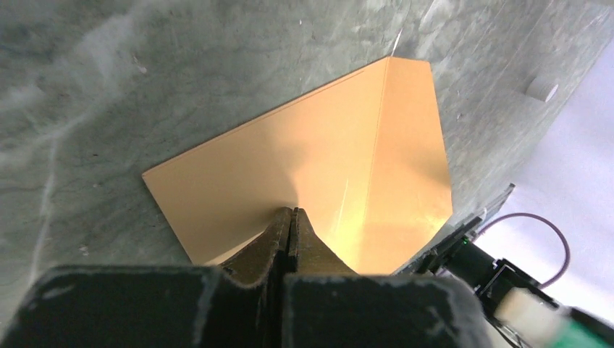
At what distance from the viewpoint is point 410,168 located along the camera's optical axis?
181mm

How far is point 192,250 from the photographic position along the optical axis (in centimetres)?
12.3

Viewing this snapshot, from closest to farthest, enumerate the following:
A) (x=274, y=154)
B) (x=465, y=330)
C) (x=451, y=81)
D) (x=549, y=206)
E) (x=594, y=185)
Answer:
(x=465, y=330) < (x=274, y=154) < (x=451, y=81) < (x=594, y=185) < (x=549, y=206)

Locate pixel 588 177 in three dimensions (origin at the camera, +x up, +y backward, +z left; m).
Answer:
(-0.004, -0.605, -0.552)

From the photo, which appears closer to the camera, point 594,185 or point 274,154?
point 274,154

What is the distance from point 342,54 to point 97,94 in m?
0.083

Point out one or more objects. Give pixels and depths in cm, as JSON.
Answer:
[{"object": "envelope", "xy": [304, 159], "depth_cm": 13.8}]

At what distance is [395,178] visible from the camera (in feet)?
0.619

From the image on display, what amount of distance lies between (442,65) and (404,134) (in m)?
0.050

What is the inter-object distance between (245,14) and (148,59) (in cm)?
2.9

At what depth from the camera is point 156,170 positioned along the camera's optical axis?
9.4 centimetres

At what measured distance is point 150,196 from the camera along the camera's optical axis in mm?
99

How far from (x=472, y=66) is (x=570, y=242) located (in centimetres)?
66.4

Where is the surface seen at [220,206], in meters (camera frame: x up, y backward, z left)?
(-0.012, -0.119, 0.033)

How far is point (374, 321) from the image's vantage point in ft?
0.101

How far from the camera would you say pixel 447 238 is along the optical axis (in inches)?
19.47

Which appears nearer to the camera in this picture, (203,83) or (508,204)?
(203,83)

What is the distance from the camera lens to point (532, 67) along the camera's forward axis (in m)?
0.294
